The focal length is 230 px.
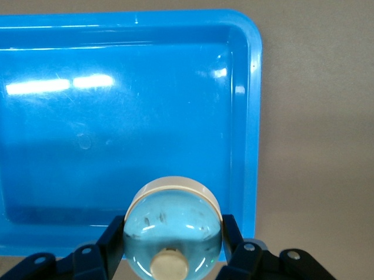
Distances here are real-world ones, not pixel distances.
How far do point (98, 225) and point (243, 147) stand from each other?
0.204 meters

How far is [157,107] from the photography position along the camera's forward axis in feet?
0.838

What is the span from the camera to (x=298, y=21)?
0.779 ft

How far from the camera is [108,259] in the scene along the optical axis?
0.120 meters

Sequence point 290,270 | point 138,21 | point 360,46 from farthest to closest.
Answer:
point 360,46
point 138,21
point 290,270

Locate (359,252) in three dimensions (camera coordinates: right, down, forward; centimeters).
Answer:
(21.3, 14.0, 27.7)

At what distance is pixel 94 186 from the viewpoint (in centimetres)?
27.7

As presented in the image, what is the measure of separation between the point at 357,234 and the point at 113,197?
11.84 inches

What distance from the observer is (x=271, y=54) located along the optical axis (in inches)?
9.62

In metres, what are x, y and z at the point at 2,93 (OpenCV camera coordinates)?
(-0.215, -0.054, 0.264)

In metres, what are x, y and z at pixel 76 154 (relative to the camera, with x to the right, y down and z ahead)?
(-0.132, 0.018, 0.271)

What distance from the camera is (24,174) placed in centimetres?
27.9

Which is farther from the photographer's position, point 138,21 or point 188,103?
point 188,103

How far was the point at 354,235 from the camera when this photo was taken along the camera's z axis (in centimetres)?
27.3

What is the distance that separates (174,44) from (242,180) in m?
0.162

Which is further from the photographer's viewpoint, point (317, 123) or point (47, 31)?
point (317, 123)

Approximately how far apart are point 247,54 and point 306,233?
0.224 metres

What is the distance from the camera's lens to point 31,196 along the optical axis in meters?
0.284

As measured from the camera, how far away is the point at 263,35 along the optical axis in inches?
9.51

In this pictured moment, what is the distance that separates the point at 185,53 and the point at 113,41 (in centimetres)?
7.8

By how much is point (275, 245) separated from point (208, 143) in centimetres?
15.7

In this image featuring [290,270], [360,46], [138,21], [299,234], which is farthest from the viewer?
[299,234]

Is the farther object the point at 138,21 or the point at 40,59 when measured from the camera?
the point at 40,59
